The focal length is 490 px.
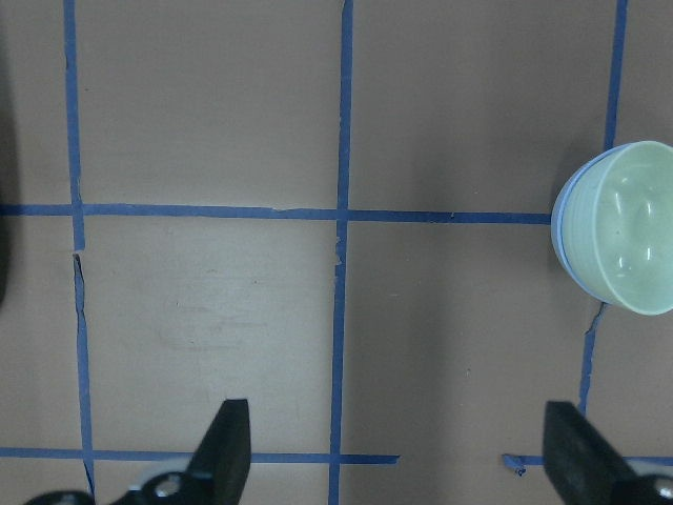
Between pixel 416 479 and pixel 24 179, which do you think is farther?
pixel 416 479

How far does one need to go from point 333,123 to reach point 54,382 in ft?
1.218

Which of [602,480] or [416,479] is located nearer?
[602,480]

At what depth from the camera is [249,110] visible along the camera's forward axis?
44.3cm

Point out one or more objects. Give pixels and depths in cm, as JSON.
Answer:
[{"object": "stacked bowls", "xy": [631, 247], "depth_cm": 44.4}]

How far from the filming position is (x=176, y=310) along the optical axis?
1.536 feet

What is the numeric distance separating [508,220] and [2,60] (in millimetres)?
485

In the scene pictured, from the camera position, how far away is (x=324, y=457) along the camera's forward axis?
19.24 inches

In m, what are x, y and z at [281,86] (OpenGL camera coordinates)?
(-0.054, 0.149, -0.441)

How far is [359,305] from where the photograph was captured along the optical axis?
1.536 ft

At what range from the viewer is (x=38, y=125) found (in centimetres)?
44.4

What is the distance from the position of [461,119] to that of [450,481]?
357 mm

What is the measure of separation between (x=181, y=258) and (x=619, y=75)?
1.438 feet

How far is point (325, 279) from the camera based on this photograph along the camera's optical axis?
0.464 m

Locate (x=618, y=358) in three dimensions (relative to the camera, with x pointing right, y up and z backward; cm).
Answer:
(27.3, -10.5, -47.7)

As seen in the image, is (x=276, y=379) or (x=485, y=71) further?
(x=276, y=379)

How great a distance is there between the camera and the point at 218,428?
0.421 ft

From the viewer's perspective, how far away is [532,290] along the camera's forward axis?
1.534ft
